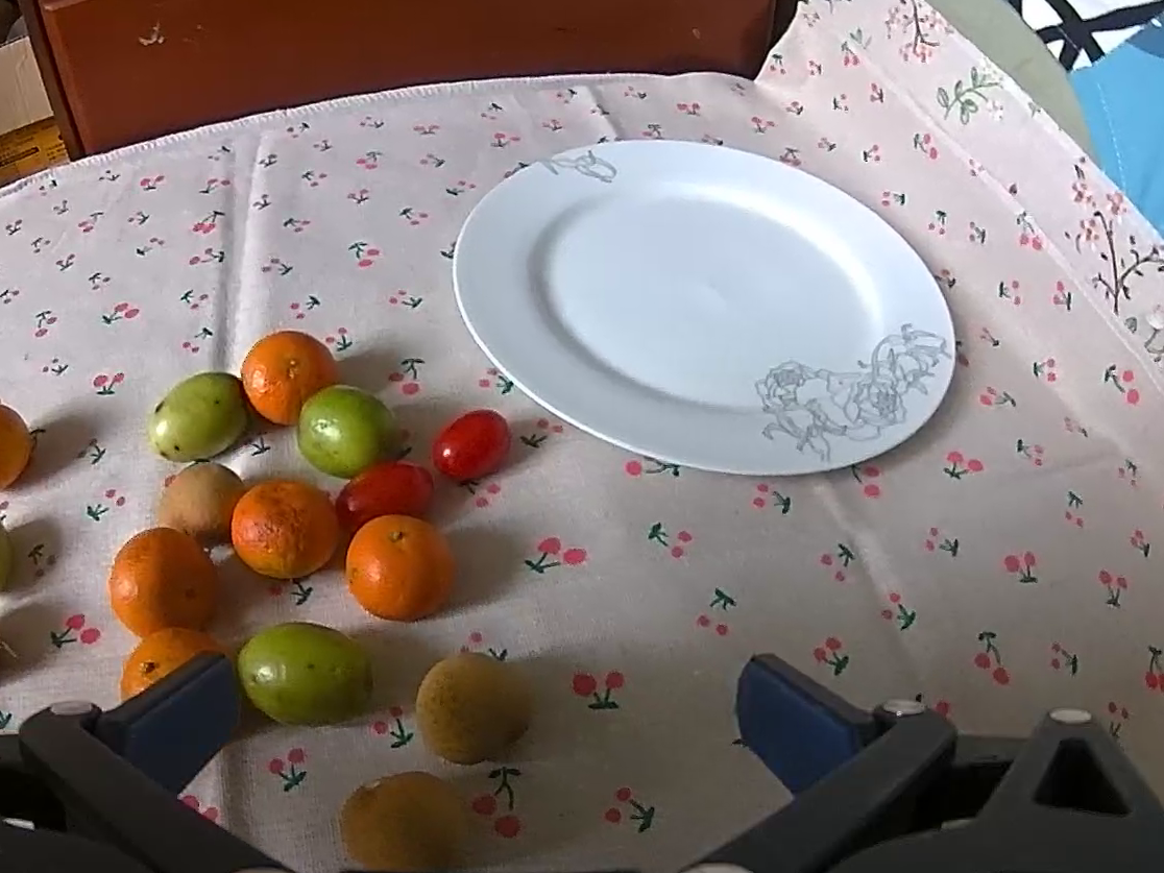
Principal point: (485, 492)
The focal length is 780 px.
<question>Determine the vector, in centimeters, from the camera's origin to the oranges, with components along x forward, y right, z up.</question>
<answer>(20.5, -2.3, -2.3)</answer>
<question>Taking the camera as the origin, where is the cherry tomatoes? Express it as x, y, z in centimeters along x forward, y right, z up.</question>
<answer>(24.0, -0.5, 1.0)</answer>
